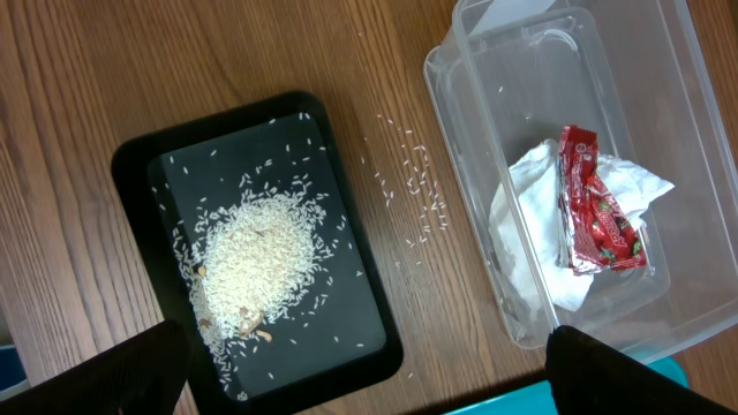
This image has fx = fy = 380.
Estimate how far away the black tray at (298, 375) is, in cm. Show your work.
Real size ~ 19.2 cm
Edges: (156, 294), (361, 227)
Apparent size = sqrt((361 - 156)**2 + (294 - 227)**2) = 216 px
Distance = focal length * real size / apparent size = 380 * 19.2 / 216 = 33.8 cm
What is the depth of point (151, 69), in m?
0.348
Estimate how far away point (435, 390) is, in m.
0.384
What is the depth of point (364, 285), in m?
0.371
